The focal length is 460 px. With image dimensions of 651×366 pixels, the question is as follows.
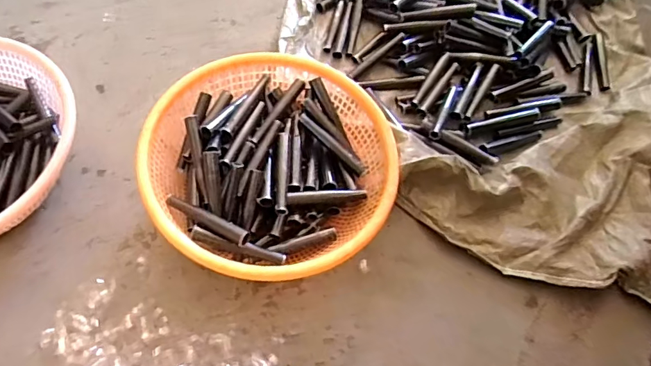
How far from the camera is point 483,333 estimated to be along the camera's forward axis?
0.785 meters

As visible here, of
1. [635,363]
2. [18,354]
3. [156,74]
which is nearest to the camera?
[18,354]

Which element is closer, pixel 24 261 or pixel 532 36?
pixel 24 261

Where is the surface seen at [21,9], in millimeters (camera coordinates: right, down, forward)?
(-664, -379, 915)

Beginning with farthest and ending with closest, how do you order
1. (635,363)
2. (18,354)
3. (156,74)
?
(156,74) → (635,363) → (18,354)

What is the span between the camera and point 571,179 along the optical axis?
2.996 feet

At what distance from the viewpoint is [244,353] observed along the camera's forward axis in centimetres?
69.4

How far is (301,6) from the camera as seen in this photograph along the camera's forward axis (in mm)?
1015

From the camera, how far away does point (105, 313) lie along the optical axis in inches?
26.81

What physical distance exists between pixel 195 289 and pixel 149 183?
189 mm

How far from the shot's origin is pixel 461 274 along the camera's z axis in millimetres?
812

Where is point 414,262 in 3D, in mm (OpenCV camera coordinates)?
(142, 132, 810)

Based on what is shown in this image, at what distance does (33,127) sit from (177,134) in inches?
9.64

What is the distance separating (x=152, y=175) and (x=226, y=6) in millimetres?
504

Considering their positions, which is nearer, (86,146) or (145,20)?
(86,146)

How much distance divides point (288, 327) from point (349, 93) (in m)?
0.404

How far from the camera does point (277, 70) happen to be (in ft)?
2.792

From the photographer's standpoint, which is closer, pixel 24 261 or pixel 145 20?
pixel 24 261

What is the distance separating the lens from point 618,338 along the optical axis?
80.9 centimetres

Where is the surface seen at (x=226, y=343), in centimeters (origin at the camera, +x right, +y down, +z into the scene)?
(-15.6, 24.4, 69.9)

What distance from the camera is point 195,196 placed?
74.6 cm

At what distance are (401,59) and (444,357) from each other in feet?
1.851

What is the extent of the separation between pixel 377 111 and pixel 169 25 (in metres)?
0.520
